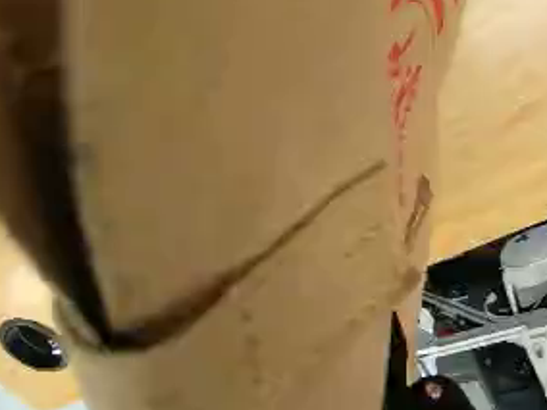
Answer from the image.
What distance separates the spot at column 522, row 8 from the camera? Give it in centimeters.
That's 30.0 cm.

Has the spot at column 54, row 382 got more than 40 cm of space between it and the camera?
Yes

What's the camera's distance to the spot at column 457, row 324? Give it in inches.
The depth is 27.6 in.

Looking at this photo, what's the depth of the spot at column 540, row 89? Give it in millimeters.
323 mm from the camera.

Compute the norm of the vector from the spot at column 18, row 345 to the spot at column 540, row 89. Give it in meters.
Approximately 0.663 m.

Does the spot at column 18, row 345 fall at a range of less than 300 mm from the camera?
No

